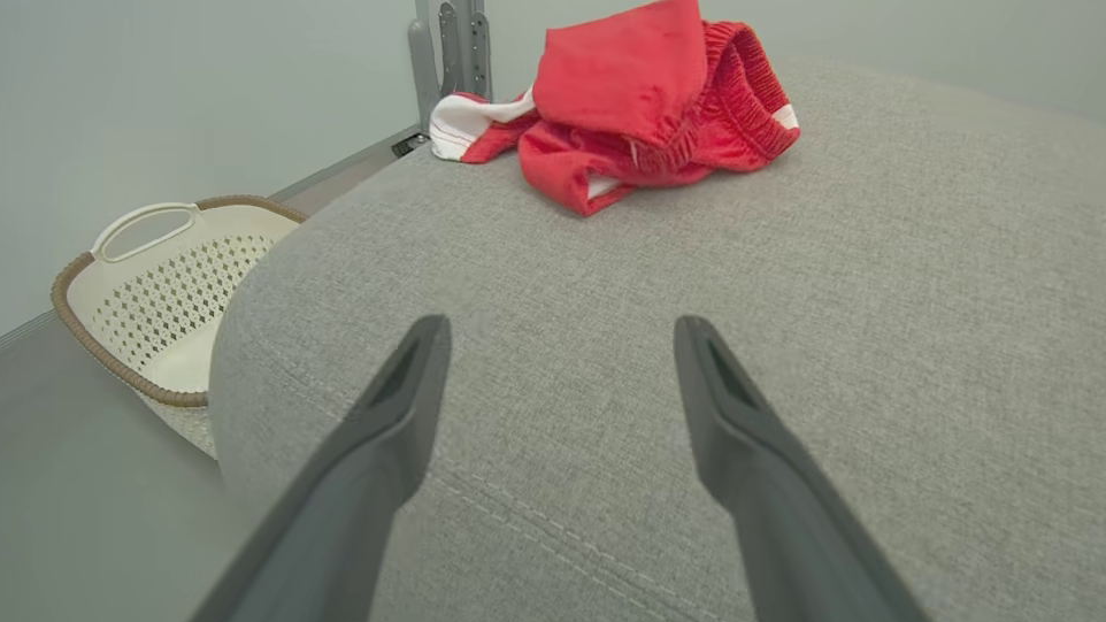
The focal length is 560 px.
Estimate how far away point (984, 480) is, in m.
0.18
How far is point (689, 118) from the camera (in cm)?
26.0
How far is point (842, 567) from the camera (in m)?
0.06
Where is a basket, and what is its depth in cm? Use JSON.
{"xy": [144, 297], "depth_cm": 63.4}
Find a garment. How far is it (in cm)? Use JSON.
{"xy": [654, 105], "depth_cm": 25.4}
